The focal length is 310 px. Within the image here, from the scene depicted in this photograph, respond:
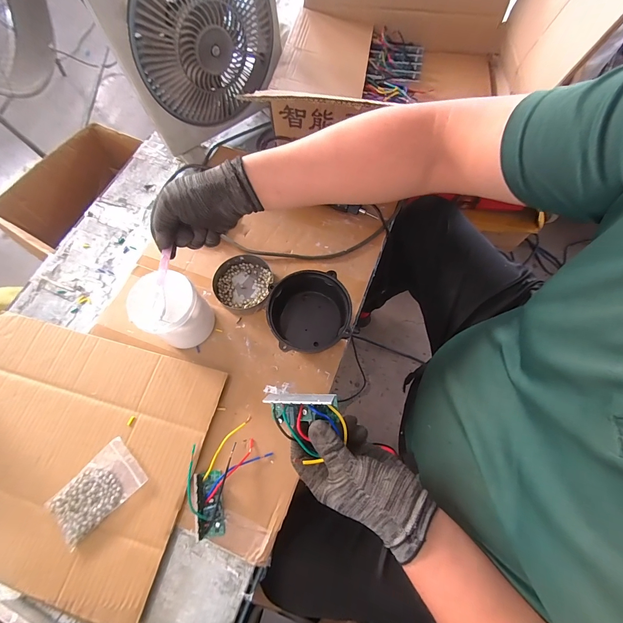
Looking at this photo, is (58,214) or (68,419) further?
(58,214)

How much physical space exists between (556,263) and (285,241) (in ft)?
3.596

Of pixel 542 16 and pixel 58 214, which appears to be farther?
pixel 58 214

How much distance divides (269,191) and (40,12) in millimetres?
1935

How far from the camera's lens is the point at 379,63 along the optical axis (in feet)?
2.279

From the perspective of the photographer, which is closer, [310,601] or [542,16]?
[310,601]

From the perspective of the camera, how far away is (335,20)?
0.718 m

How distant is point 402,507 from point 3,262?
1.577 metres

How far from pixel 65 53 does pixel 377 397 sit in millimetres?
2245

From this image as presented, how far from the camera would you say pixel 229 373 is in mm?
504

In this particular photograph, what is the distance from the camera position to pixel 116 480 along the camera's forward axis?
1.435ft

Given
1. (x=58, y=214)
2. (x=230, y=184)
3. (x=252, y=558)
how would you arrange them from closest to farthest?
(x=230, y=184) < (x=252, y=558) < (x=58, y=214)

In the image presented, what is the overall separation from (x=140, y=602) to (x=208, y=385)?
278mm

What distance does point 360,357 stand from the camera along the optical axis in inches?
41.65

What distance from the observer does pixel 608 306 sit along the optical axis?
22.4cm

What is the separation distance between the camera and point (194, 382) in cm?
48.6

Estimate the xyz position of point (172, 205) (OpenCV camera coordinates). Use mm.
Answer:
(-164, -125, 365)

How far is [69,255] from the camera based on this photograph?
2.011ft

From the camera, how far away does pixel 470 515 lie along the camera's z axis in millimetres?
324

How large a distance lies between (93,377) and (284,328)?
0.315m

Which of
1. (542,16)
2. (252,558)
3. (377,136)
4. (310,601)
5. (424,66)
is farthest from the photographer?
(424,66)

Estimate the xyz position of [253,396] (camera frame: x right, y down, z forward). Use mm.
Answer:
(-92, 136, 492)

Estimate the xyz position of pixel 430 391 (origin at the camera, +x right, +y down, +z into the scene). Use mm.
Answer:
(160, 107, 413)
